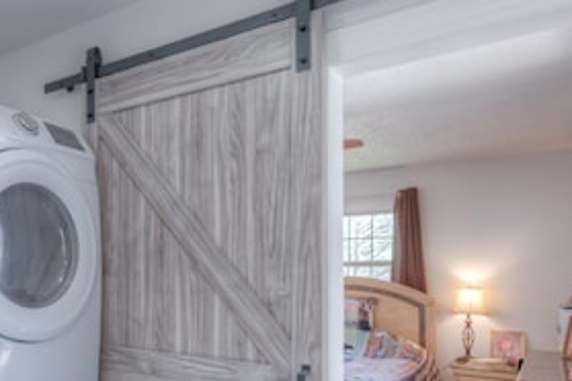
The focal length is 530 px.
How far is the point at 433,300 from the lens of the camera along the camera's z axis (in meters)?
5.11

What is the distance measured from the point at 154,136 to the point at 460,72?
180cm

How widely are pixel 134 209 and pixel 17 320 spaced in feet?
1.94

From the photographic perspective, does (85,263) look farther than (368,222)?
No

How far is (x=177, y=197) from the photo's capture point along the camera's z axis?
168 cm

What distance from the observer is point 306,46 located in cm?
157

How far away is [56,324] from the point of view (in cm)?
138

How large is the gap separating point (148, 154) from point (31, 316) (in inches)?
26.5

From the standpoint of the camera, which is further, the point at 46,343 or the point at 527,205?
the point at 527,205

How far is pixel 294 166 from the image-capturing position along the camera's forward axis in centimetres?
156

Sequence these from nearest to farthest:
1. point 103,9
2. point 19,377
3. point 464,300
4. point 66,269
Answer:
point 19,377 → point 66,269 → point 103,9 → point 464,300

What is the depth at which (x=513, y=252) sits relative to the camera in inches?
198

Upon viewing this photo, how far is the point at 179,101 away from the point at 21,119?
503 mm

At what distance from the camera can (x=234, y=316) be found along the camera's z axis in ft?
5.13

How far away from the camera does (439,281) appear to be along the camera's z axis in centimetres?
521

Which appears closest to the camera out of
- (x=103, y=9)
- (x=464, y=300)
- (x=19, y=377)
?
(x=19, y=377)

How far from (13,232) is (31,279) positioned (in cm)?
16

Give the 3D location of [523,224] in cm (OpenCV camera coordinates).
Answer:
(183, 34, 503)

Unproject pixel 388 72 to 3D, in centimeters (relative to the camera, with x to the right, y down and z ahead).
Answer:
(44, -55, 293)

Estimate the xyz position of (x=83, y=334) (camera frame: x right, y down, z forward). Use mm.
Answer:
(-633, 450, 1519)

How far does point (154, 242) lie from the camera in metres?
1.70

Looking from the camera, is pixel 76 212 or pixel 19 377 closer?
pixel 19 377

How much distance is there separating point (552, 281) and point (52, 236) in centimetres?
438
